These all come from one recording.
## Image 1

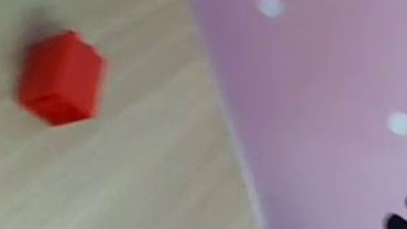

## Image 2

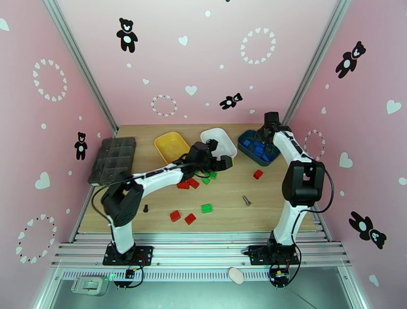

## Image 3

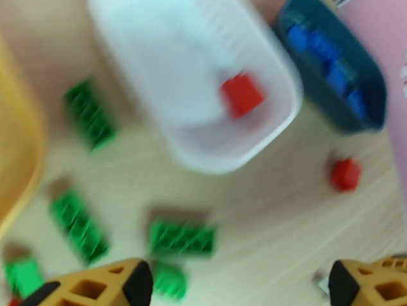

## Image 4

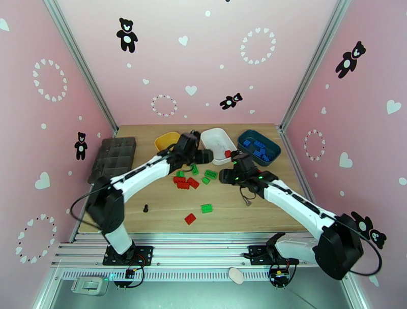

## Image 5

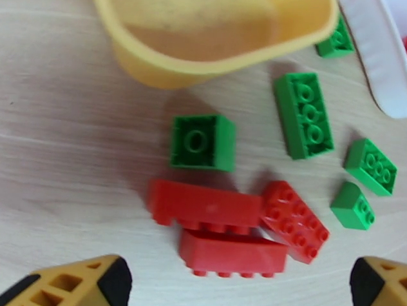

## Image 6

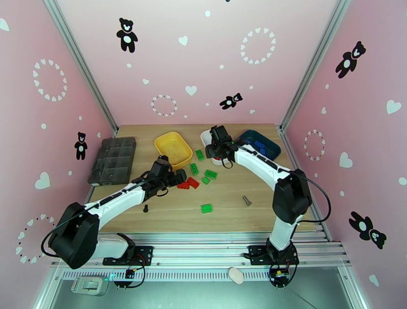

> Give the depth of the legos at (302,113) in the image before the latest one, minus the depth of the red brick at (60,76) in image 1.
-103 millimeters
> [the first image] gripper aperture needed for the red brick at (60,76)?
42 millimeters
